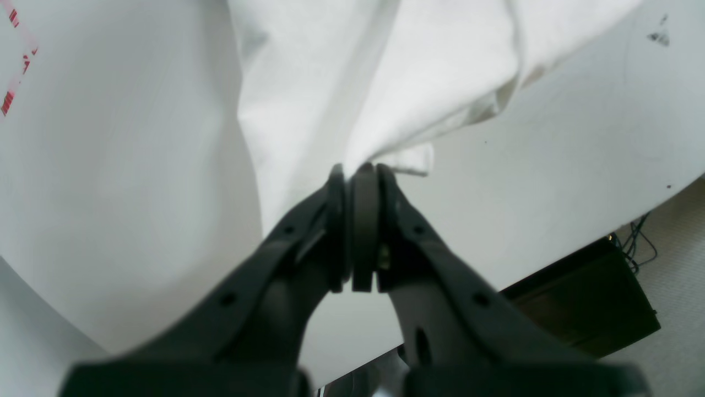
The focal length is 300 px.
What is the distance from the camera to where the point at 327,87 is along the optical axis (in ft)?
0.562

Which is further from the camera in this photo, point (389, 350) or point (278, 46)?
point (389, 350)

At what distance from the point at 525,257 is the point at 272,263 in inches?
8.27

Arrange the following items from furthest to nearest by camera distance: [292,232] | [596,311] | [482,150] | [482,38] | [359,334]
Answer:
[596,311] → [359,334] → [482,150] → [482,38] → [292,232]

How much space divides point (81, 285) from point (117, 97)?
0.200 meters

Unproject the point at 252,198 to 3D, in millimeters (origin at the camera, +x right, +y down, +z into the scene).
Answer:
(-82, -3, 232)

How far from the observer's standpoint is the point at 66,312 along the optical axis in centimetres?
30.5

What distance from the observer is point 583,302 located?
551 mm

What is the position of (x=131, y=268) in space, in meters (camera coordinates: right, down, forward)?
(-0.210, 0.062, 0.275)

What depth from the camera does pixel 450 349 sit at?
2.53 inches

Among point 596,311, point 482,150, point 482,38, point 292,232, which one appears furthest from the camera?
point 596,311

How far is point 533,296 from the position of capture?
22.11 inches

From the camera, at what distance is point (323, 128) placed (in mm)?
176

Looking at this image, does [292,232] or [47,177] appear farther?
[47,177]

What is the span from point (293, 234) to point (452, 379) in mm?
57

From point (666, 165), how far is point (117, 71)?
1.206ft

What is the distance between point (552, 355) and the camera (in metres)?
0.051

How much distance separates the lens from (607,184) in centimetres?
19.3

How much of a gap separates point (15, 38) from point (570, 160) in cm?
38.6

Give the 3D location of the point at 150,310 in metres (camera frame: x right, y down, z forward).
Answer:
(-0.205, 0.108, 0.293)

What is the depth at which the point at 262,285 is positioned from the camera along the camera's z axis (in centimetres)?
6.6

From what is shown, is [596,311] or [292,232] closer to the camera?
[292,232]

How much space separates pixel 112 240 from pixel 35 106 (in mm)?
118
